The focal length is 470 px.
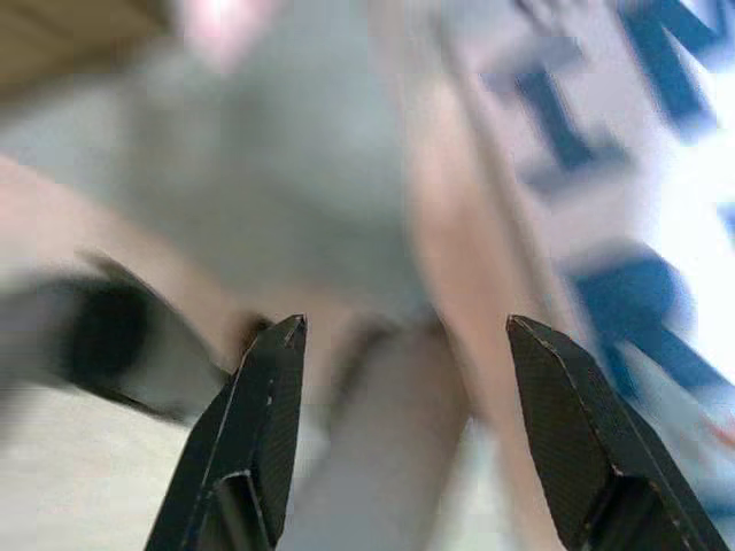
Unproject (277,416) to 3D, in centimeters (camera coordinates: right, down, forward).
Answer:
(-1.5, 2.5, 7.8)

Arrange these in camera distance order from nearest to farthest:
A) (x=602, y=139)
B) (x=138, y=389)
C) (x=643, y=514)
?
(x=643, y=514)
(x=602, y=139)
(x=138, y=389)

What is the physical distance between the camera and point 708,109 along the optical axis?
9.8cm

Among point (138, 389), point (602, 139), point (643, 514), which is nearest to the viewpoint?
point (643, 514)

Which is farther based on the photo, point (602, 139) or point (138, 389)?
point (138, 389)

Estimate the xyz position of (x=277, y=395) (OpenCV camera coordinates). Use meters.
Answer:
(-0.016, 0.022, 0.079)

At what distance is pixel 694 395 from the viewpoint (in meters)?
0.10

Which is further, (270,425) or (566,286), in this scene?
(566,286)

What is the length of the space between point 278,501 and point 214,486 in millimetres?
17

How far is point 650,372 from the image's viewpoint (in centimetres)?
10.4

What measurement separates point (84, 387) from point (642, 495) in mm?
315

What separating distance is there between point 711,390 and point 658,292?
2.3cm

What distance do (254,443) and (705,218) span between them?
0.10 meters

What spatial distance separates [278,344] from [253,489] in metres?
0.03

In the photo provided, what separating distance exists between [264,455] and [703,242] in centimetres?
9.7

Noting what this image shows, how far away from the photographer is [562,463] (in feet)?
0.26

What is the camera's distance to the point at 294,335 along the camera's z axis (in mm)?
99

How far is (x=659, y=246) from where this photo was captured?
0.10 meters

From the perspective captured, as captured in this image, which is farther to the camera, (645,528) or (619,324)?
(619,324)

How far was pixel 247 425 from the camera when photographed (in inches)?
2.86

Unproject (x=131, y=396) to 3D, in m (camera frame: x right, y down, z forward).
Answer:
(-0.158, 0.085, 0.307)

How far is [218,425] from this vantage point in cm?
7.3

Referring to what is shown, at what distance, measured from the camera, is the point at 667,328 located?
0.10 m
